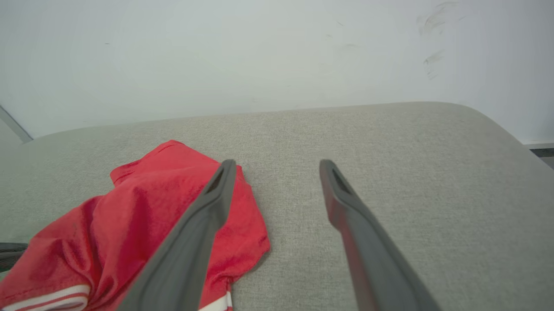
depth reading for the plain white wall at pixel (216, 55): 565 millimetres
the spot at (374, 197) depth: 238 millimetres
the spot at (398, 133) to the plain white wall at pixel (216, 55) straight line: 483 millimetres
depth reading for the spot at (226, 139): 368 millimetres
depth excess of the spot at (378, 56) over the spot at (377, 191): 288 millimetres
